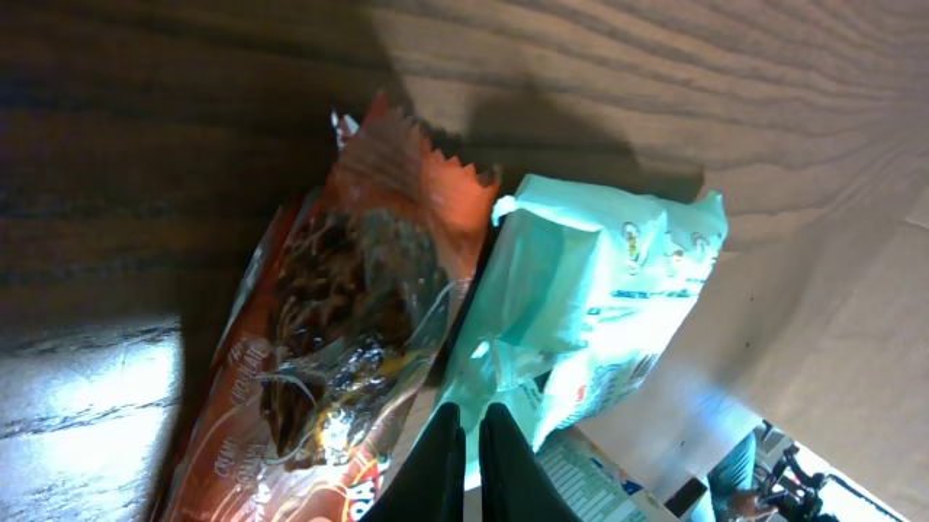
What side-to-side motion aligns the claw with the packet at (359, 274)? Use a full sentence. Centering the tool tip on the packet at (359, 274) calls for a sideways translation of 1.6 centimetres left.
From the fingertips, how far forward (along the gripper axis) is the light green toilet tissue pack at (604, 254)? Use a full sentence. To be level with the light green toilet tissue pack at (604, 254), the gripper must still advance 2.5 centimetres.
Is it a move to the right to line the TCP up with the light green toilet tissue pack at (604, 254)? Yes.
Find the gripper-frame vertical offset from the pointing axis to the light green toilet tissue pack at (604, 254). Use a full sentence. The gripper's vertical error to the light green toilet tissue pack at (604, 254), expressed in its own frame, is 2.7 centimetres up.
